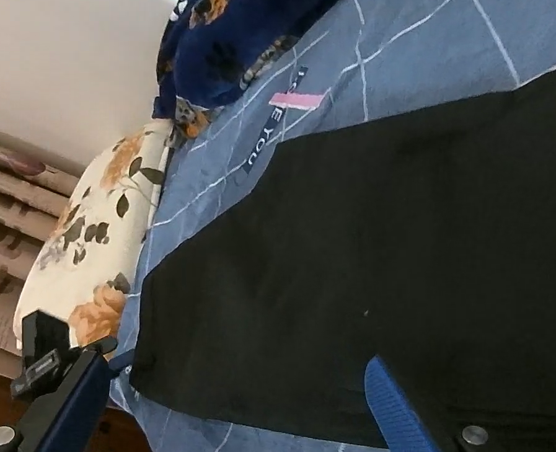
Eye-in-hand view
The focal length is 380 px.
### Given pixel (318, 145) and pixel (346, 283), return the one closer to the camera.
pixel (346, 283)

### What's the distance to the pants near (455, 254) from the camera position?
165 mm

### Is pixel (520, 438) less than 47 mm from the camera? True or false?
false

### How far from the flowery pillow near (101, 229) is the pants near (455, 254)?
778 mm

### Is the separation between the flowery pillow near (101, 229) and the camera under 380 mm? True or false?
false

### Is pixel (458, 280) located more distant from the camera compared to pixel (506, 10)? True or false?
false

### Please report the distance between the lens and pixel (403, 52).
280 mm

